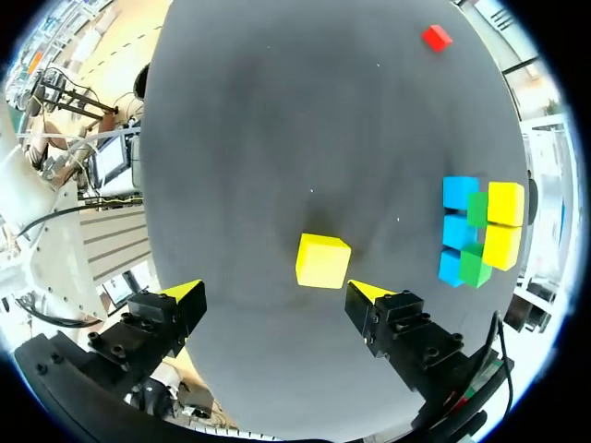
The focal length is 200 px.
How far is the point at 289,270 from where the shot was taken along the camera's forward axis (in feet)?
0.50

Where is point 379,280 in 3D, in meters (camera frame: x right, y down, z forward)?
(0.088, 0.059, 0.153)

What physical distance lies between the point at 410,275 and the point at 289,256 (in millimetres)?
122

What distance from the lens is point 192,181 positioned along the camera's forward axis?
144 mm

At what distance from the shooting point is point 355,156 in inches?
5.57

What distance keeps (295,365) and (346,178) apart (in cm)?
19.8

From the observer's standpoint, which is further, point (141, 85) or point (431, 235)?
point (141, 85)

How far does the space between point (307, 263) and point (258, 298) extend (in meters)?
0.07

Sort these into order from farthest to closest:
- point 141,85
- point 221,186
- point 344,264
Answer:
point 141,85, point 221,186, point 344,264

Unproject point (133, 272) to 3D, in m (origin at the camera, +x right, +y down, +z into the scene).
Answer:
(-0.619, 0.242, 0.613)

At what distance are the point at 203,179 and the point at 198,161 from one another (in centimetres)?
1.6

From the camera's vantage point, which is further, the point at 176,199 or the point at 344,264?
the point at 176,199

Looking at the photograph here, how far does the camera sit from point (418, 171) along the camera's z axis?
142mm

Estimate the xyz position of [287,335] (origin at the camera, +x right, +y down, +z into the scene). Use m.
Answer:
(0.005, 0.115, 0.160)

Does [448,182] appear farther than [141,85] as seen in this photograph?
No

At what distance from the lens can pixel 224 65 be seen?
0.13 meters

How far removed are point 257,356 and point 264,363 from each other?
13mm

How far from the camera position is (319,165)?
0.468ft

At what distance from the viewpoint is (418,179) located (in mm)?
143

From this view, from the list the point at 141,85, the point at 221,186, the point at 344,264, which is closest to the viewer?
the point at 344,264

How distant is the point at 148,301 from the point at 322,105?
0.17 metres

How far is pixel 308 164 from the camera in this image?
14.3 cm

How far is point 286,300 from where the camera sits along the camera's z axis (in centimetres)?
15.5
